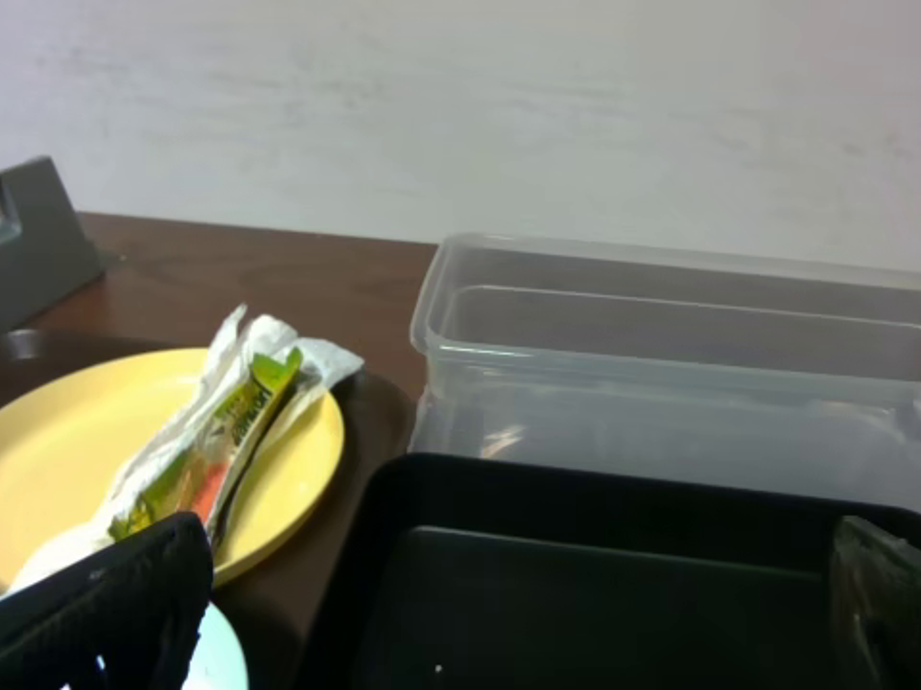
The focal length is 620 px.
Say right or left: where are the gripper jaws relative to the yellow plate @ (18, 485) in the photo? Right
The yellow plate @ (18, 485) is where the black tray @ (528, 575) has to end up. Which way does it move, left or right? Left
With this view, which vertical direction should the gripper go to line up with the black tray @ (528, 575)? Down
